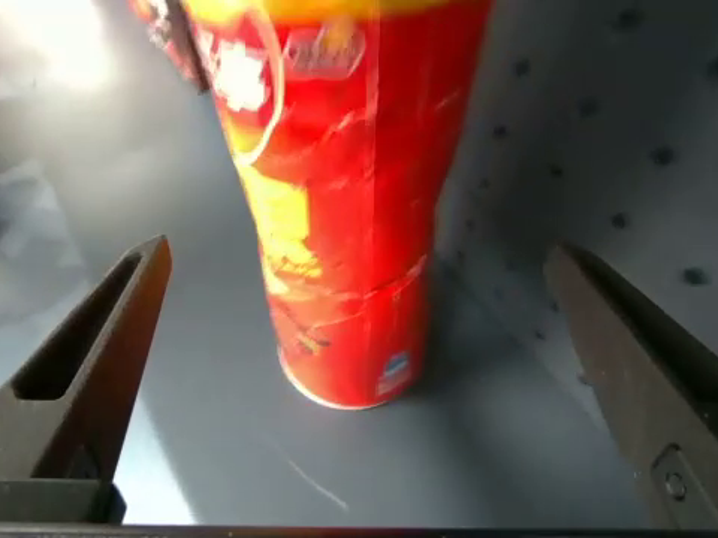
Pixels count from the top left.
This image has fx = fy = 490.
Looking through the camera, the surface at [479, 290] is about 9.7 inches away.
Of the surface at [566, 401] and the surface at [421, 144], the lower depth value goes to the surface at [421, 144].
The surface at [204, 127] sits 12.8 inches from the camera.
In terms of distance to the camera, between the surface at [187, 511] and the surface at [153, 103] the larger belongs to the surface at [153, 103].
The distance of the surface at [187, 511] from the surface at [479, 290] is about 6.5 inches.
Taking depth into account, the surface at [477, 413] and the surface at [204, 127] are 9.8 inches apart.
Measured from the camera, the surface at [477, 413] is 8.7 inches away.
